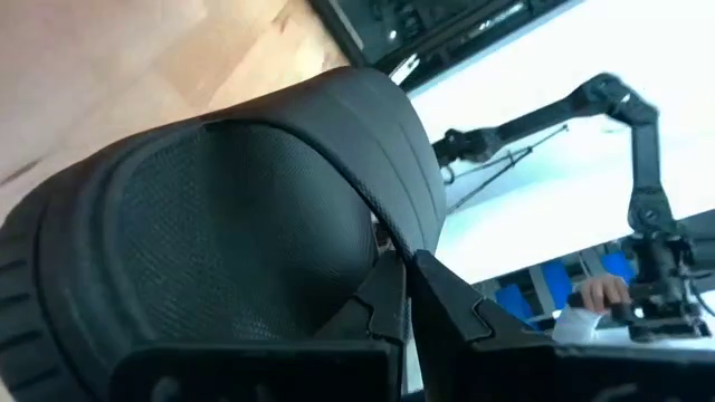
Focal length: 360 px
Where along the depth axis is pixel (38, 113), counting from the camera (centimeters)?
approx. 18.2cm

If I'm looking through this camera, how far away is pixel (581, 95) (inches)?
approx. 26.2in

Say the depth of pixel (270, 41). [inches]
approx. 18.6in

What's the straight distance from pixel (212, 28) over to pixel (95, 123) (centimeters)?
approx. 20.0cm

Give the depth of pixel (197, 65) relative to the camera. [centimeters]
approx. 31.3cm

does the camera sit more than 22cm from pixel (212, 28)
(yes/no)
yes

